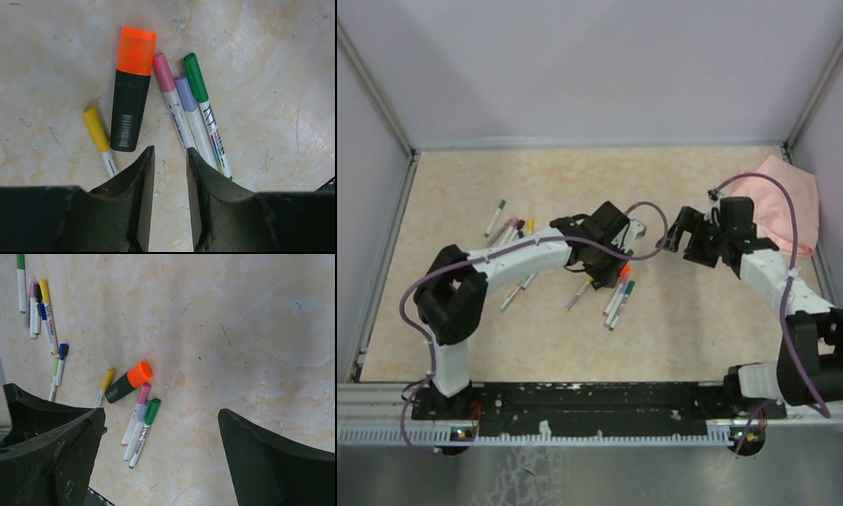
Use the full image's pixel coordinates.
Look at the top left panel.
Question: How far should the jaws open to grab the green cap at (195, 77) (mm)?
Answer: 12 millimetres.

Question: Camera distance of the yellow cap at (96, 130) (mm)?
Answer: 179 millimetres.

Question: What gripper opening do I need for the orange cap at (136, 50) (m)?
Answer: 0.03 metres.

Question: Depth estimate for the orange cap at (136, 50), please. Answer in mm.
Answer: 150 millimetres.

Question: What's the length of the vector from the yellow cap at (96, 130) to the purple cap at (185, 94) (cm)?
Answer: 8 centimetres.

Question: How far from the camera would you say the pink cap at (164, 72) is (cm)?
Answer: 17 centimetres.

